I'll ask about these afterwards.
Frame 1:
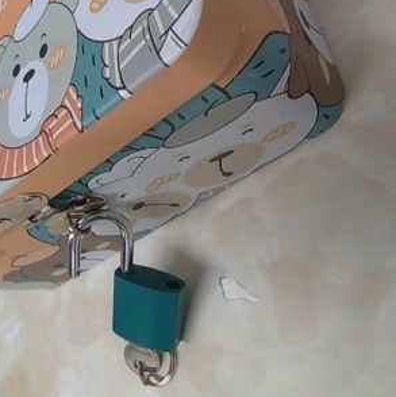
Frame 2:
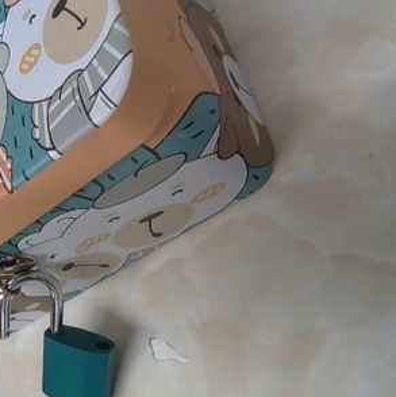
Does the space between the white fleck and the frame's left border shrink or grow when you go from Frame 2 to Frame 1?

grow

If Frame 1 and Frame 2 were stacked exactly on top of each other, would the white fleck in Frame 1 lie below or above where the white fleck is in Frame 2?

above

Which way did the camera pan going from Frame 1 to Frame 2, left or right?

right

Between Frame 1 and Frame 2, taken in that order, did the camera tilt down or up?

up

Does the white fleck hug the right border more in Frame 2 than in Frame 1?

no

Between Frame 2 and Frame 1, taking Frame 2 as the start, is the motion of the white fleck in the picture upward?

yes

